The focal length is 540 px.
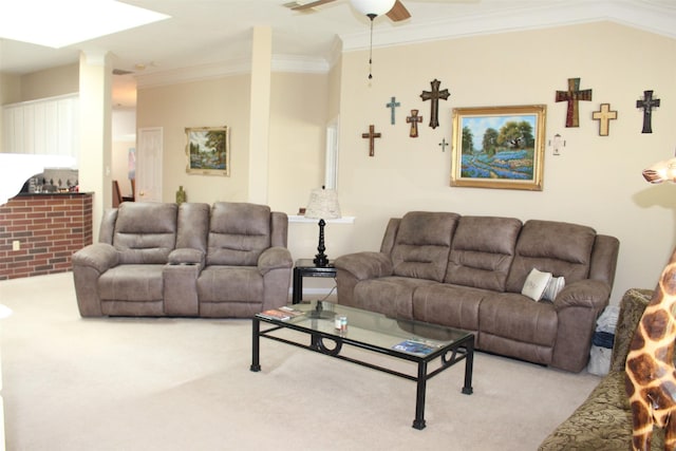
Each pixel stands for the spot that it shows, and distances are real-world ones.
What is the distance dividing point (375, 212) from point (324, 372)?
2440 millimetres

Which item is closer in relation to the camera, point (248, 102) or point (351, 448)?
point (351, 448)

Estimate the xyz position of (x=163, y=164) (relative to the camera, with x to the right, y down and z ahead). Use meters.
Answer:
(-2.76, -0.97, 8.51)

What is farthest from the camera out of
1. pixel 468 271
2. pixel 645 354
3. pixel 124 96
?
pixel 124 96

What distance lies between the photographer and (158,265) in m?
4.98

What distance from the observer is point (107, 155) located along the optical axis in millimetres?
7008

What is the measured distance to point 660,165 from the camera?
127 centimetres

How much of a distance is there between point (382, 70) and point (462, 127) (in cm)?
107

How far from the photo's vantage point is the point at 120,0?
499 cm

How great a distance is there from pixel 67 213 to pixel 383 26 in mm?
4265

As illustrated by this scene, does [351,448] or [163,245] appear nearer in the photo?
[351,448]

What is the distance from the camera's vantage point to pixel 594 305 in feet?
11.6

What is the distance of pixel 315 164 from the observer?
7.04 metres

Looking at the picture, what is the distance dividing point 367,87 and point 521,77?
157 cm

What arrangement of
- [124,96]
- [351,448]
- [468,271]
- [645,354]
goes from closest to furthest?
[645,354] < [351,448] < [468,271] < [124,96]

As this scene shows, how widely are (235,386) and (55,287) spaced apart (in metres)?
3.39

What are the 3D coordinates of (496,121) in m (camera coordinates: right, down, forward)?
(1.46, -0.95, 4.94)

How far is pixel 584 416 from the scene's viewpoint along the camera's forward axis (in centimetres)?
204

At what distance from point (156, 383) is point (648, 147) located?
4.05 meters

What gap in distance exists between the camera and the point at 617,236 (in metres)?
4.45

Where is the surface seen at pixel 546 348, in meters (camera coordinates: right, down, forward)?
(1.43, 0.84, 3.69)

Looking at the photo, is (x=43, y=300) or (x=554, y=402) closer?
(x=554, y=402)

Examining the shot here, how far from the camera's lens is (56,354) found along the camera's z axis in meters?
3.73
